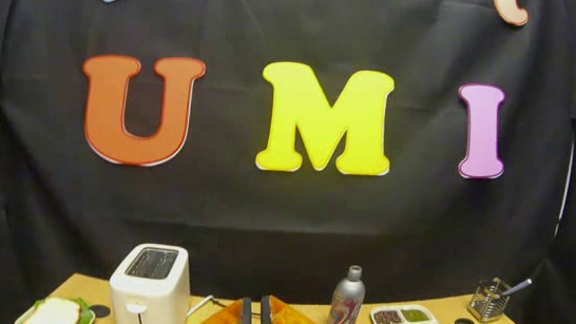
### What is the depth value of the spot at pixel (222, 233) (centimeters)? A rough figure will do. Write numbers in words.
Seventy-eight centimetres

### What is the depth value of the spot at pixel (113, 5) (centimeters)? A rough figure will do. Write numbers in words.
Sixty-six centimetres

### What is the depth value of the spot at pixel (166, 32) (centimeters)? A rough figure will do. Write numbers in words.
Seventy centimetres

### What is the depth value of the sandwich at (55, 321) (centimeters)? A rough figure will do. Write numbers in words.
Forty-four centimetres

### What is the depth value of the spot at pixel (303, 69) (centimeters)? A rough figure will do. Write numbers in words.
Seventy-four centimetres

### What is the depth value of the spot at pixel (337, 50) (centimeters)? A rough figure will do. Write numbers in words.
Seventy-six centimetres

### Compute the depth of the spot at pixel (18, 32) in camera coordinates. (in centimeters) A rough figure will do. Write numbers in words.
Sixty-one centimetres

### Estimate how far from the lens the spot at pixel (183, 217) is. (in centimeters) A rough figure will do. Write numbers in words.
Seventy-seven centimetres

